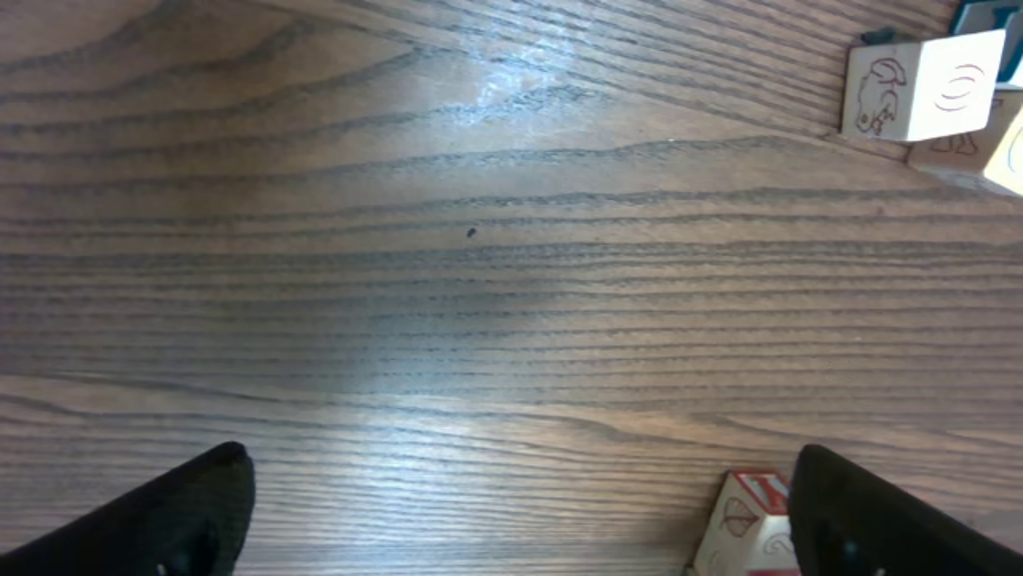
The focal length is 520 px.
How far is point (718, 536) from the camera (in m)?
0.247
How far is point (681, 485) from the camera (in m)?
0.243
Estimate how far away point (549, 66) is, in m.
0.164
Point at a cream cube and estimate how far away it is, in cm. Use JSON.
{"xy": [918, 82], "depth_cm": 16.1}
